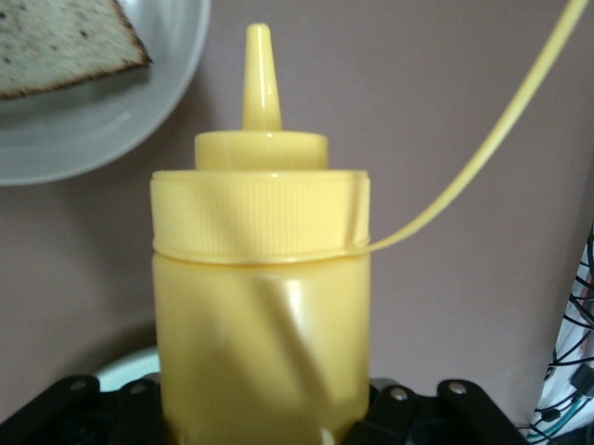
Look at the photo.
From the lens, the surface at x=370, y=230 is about 0.31 m away.
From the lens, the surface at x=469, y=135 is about 0.31 m away.
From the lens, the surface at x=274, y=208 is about 0.08 m away.
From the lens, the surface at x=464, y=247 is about 0.37 m away.
